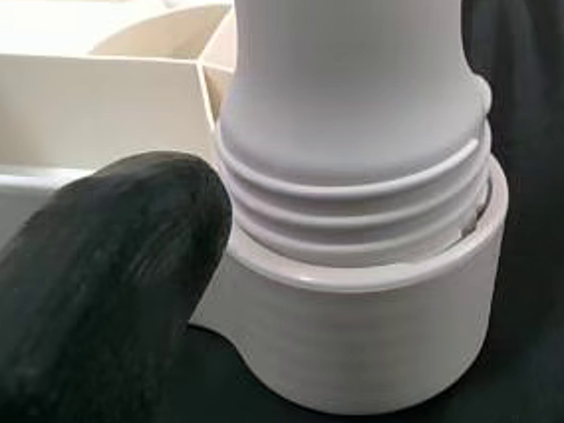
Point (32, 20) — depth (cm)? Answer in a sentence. Point (32, 20) is at a depth of 31.3 centimeters.
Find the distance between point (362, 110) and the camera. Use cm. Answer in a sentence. The range from the camera to point (362, 110) is 13.3 centimeters.
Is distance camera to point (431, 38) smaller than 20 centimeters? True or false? true
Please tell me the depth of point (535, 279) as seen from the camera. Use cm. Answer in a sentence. The depth of point (535, 279) is 18.5 centimeters.
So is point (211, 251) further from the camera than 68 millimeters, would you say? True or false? true
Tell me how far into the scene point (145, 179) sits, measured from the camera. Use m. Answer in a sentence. Point (145, 179) appears at a camera distance of 0.089 meters.
